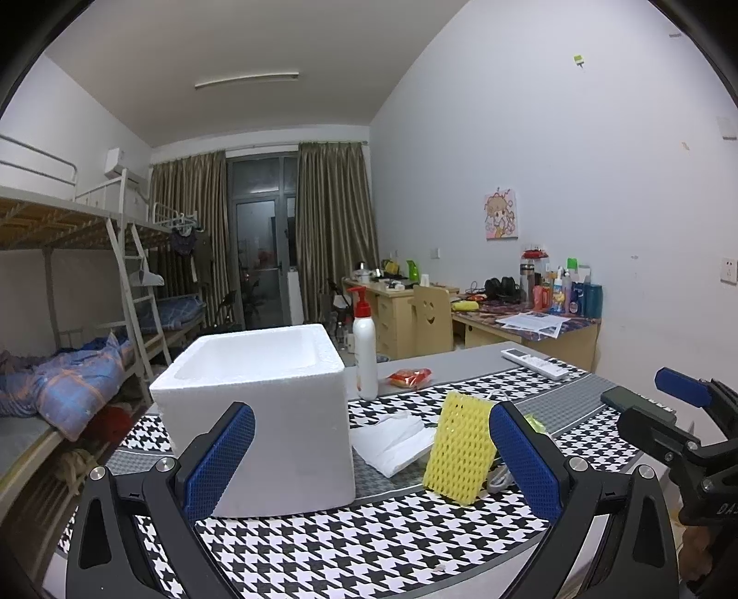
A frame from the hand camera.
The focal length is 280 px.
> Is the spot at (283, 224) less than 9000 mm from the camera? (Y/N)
Y
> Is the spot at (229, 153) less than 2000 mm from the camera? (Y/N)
N
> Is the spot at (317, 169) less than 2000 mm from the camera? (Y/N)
N
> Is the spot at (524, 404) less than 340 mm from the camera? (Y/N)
N
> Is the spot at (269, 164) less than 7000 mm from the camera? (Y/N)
Y
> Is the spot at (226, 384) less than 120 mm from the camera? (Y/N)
N
